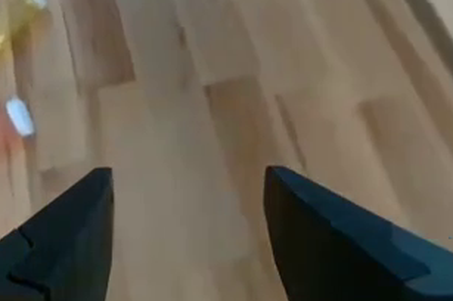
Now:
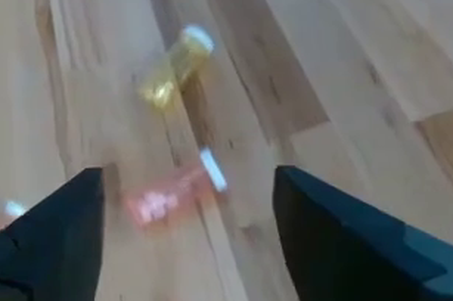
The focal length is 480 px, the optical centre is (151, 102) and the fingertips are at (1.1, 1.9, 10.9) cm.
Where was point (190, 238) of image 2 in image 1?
out of view
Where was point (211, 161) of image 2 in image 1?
[17, 110]
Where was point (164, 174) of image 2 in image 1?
out of view
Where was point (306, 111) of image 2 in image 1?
[116, 68]
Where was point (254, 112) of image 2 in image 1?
[72, 67]
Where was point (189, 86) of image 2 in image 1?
[20, 37]
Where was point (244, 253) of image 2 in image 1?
[38, 193]
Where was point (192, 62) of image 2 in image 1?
[24, 15]
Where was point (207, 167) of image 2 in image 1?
[11, 115]
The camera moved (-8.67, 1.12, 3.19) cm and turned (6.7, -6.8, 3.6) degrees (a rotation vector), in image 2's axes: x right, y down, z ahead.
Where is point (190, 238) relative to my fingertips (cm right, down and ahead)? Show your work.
Same point in image 1: out of view, so can't triangulate
Estimated depth ≈ 29.4 cm
Right of the camera = (x - centre x) × depth / focal length = (190 - 151) × 29.4 / 480 = 2.4 cm
Down from the camera = (y - centre y) × depth / focal length = (238 - 102) × 29.4 / 480 = 8.3 cm
From the fingertips = (right, down, depth) - fingertips = (2.4, 8.3, 29.4) - (1.1, 1.9, 10.9) = (1.3, 6.4, 18.5) cm
Between the fingers? no
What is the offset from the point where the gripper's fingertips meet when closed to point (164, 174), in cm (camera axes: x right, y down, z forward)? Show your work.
Same point in image 1: out of view, so can't triangulate
Estimated depth ≈ 32.1 cm
Right of the camera = (x - centre x) × depth / focal length = (164 - 151) × 32.1 / 480 = 0.9 cm
Down from the camera = (y - centre y) × depth / focal length = (174 - 102) × 32.1 / 480 = 4.8 cm
From the fingertips = (right, down, depth) - fingertips = (0.9, 4.8, 32.1) - (1.1, 1.9, 10.9) = (-0.2, 2.9, 21.2) cm
Between the fingers? no
